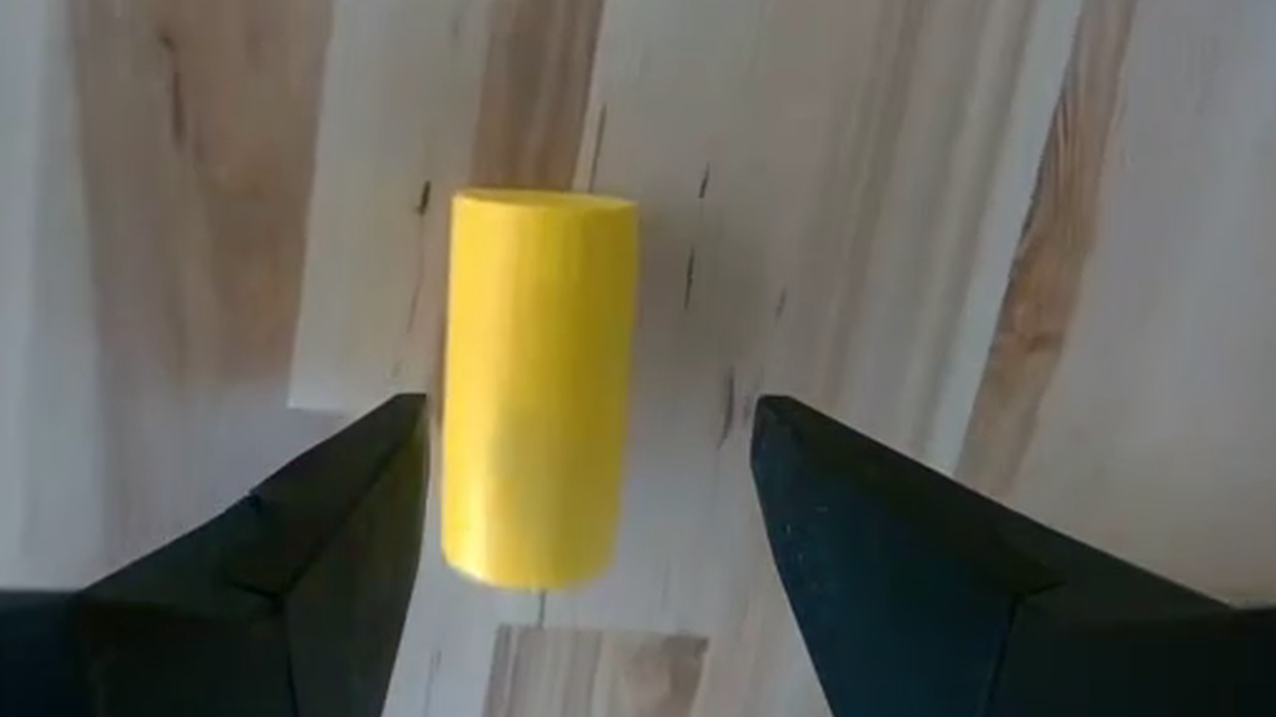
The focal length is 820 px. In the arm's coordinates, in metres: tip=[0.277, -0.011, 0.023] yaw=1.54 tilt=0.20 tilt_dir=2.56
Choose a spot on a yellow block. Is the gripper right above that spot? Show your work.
Yellow block: pixel (537, 382)
Spot straight below the gripper: (588, 404)
Offset right in the picture ≈ -0.008 m
Offset up in the picture ≈ 0.004 m
Picture right, in the arm's axes = (cos(yaw), sin(yaw)) = (cos(1.54), sin(1.54)) = (0.031, 1.000)
Picture up, in the arm's axes = (-sin(yaw), cos(yaw)) = (-1.000, 0.031)
Move = offset right * picture right + offset up * picture up = -0.008 * (0.031, 1.000) + 0.004 * (-1.000, 0.031) = (-0.004, -0.008) m
Goal = tip + move = (0.277, -0.011) + (-0.004, -0.008) = (0.273, -0.019) m
Distance to move = sqrt((-0.004)^2 + (-0.008)^2) = 0.009 m
Lined up (within 0.02 m)? 0.009 < 0.02, so yes
